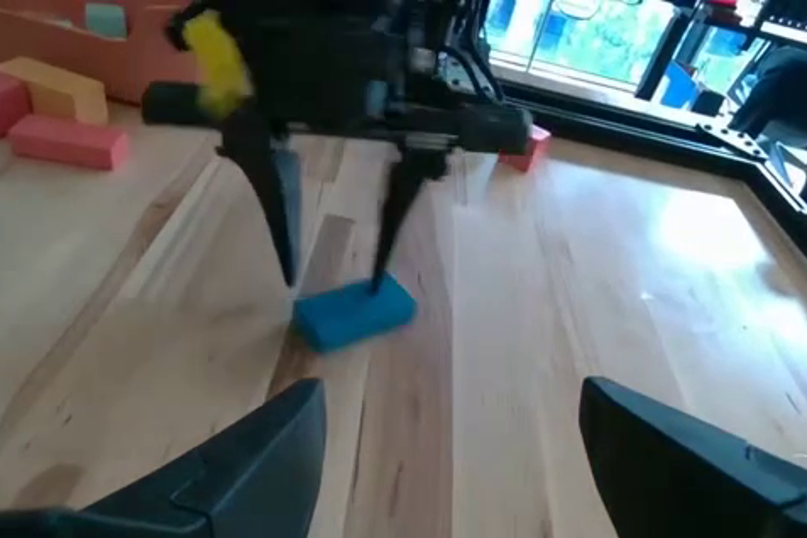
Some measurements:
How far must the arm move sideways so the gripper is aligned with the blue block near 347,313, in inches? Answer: left 1.7 in
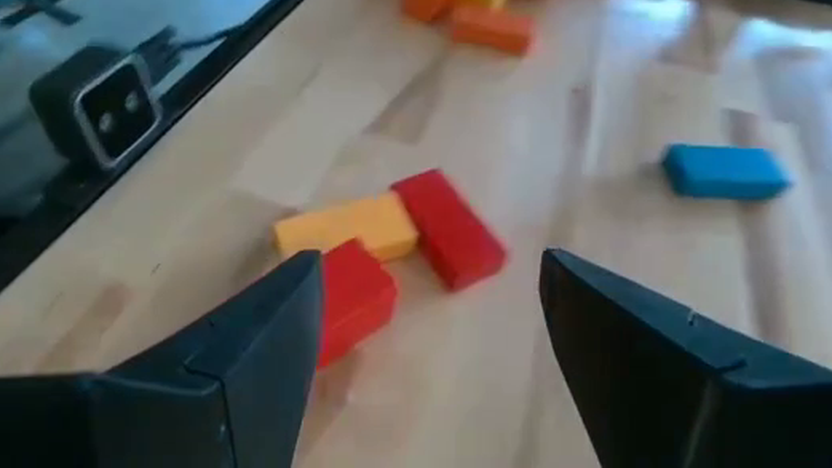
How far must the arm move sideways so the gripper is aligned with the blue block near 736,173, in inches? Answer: right 7.1 in
